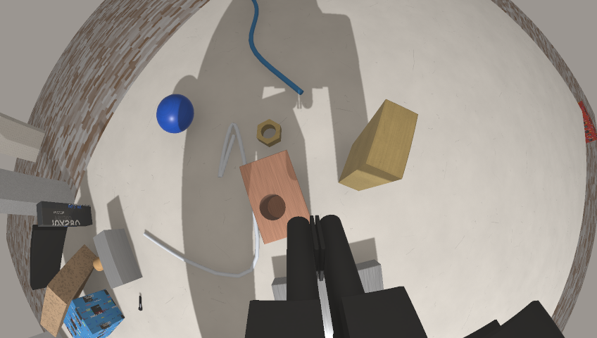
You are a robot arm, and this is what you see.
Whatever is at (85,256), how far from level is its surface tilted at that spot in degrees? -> 90 deg.
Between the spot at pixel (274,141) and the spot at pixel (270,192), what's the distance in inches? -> 3.4 inches.
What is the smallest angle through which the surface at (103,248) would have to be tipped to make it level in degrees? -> 0 deg.
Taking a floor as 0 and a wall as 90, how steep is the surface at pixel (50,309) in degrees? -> 29 deg.
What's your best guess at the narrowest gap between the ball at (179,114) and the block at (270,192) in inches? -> 4.2 inches.
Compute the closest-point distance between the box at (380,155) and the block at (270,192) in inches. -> 1.6 inches.
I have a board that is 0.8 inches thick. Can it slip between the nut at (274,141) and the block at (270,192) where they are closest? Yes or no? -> Yes.
